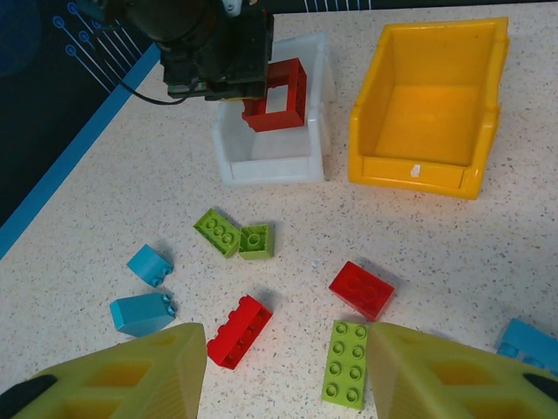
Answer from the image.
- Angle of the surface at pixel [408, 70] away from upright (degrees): 1°
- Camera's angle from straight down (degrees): 36°
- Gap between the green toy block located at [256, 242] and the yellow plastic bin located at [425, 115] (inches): 4 inches
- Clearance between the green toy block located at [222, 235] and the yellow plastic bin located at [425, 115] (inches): 5 inches
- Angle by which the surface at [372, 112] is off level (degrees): 87°
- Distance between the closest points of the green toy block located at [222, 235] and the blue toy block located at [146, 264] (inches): 2 inches
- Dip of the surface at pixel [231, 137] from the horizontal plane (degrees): 86°
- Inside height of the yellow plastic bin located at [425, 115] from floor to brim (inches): 3 inches
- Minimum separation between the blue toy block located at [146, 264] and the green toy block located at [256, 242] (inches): 4 inches
